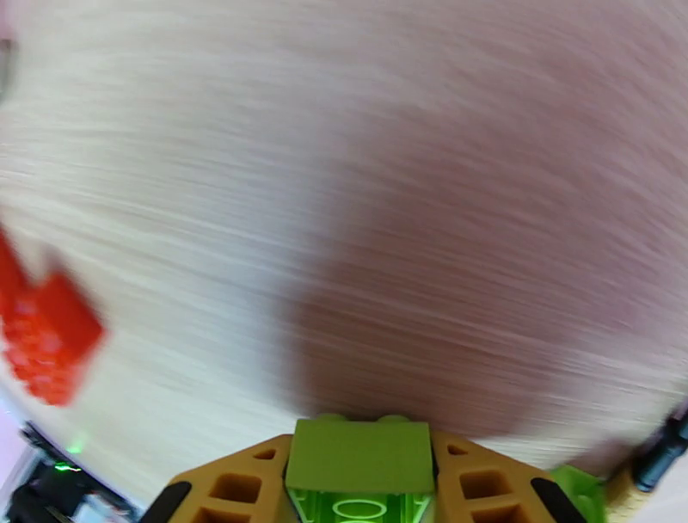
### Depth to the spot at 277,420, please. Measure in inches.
Estimated at 4.0 inches.

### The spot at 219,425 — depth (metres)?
Somewhere near 0.112 metres.

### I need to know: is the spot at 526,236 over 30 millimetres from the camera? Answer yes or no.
yes

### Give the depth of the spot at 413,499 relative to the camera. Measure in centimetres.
It's 6.8 centimetres away.

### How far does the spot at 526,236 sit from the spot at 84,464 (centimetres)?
44.2 centimetres

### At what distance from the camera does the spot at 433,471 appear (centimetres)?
It's about 6.9 centimetres away.

